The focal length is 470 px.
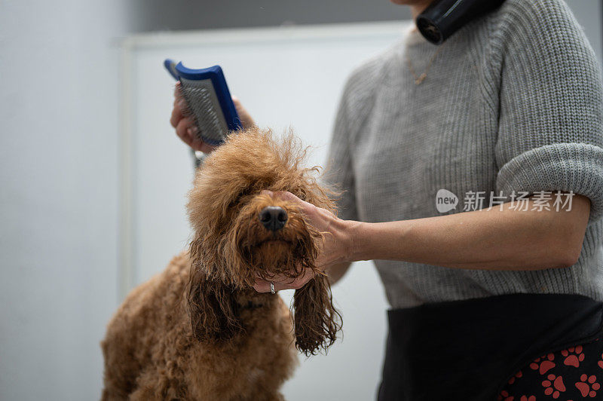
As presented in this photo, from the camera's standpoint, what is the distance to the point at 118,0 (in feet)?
5.63

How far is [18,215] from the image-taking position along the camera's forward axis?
0.99 meters

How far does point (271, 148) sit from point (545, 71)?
0.49 metres

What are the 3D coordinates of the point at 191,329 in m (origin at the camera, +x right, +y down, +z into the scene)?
(-0.19, 0.22, 0.80)

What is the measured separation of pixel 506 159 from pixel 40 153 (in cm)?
101

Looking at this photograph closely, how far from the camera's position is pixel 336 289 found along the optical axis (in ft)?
6.12

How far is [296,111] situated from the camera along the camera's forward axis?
1975 mm

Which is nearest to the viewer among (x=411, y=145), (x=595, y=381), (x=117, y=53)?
(x=595, y=381)

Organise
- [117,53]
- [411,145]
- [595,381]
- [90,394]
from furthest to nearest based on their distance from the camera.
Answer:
[117,53], [90,394], [411,145], [595,381]

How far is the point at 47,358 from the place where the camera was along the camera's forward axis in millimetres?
1113

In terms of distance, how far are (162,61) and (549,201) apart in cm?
157

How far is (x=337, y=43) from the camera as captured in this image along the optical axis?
198 centimetres

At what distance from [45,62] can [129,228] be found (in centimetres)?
75

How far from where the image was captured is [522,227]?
764 mm

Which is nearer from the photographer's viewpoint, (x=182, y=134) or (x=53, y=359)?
(x=182, y=134)

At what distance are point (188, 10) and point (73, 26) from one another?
94 centimetres

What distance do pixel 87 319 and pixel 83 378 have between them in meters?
0.16

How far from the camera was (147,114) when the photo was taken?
5.90 feet

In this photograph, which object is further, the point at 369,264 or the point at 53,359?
the point at 369,264

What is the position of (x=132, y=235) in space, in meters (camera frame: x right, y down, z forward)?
(-0.63, 0.13, 1.75)

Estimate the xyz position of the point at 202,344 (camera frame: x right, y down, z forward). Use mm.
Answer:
(-171, 249, 808)

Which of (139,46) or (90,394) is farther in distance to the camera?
(139,46)

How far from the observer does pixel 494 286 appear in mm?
913
